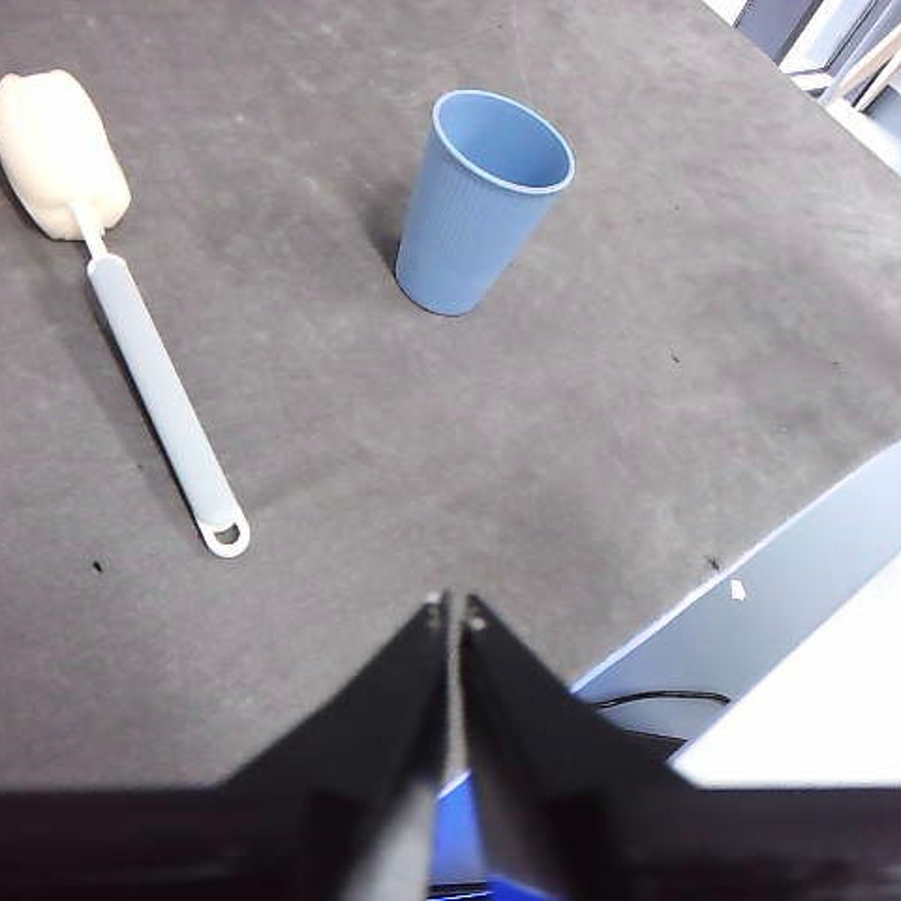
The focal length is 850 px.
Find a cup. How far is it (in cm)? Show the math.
Location: (488, 216)
Opposite edges: (459, 314), (513, 102)
Apparent size = sqrt((513 - 459)^2 + (314 - 102)^2) = 219 px
Physical size: about 12.3 cm
Depth = focal length * physical size / apparent size = 850 * 12.3 / 219 = 47.7 cm
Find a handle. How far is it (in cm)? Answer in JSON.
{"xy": [222, 524], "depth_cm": 37.1}
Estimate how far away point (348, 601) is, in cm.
38.1
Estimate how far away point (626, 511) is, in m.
0.477
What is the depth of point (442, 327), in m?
0.511
